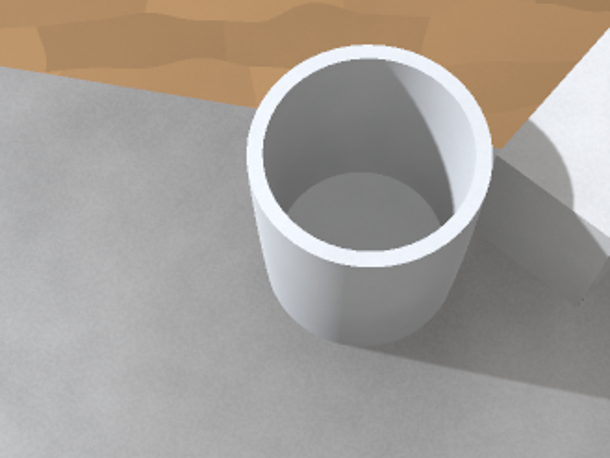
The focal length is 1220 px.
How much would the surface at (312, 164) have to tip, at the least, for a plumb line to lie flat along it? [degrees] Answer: 2
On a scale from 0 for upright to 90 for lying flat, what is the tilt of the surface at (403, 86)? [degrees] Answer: 0
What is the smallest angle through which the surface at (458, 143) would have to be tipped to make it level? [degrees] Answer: 89
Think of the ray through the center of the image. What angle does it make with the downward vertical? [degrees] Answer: 22
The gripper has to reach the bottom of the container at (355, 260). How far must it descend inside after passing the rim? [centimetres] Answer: 5.5
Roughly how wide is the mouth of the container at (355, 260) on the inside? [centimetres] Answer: 4.3
